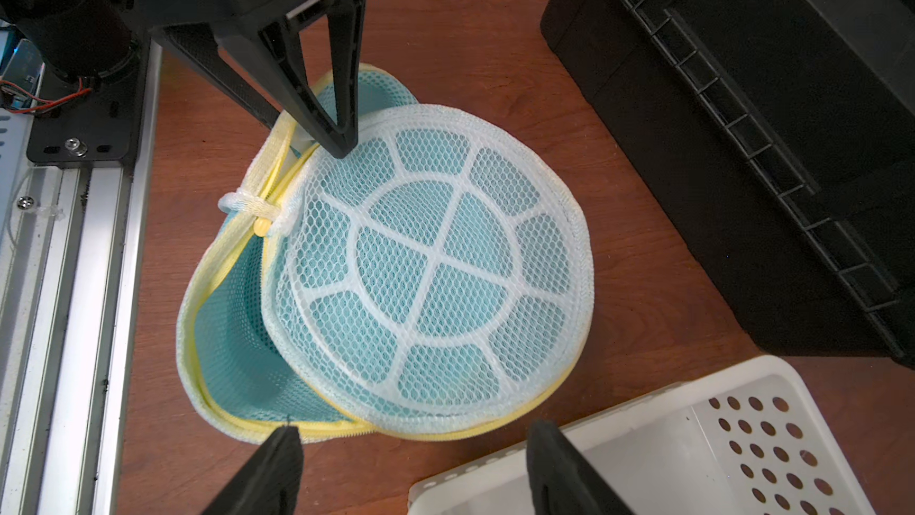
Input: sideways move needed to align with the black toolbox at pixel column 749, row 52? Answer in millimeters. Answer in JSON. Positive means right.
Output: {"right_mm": 231}
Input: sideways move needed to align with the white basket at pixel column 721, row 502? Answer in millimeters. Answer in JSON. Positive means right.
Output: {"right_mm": 228}
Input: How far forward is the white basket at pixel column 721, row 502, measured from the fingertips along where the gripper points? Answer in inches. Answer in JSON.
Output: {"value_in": 3.9}
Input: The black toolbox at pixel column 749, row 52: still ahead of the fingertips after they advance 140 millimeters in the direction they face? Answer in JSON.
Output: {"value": true}
